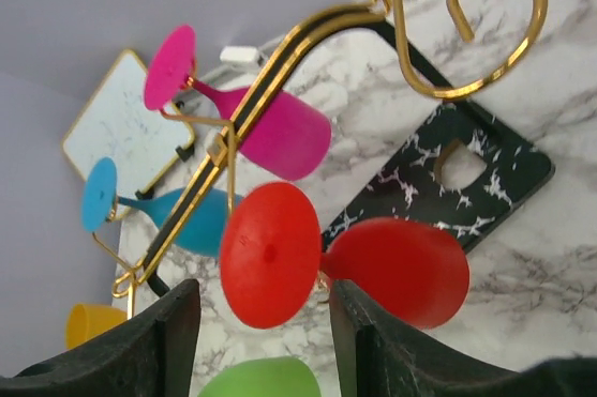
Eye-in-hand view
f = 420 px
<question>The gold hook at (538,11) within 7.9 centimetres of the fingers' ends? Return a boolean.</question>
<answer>False</answer>
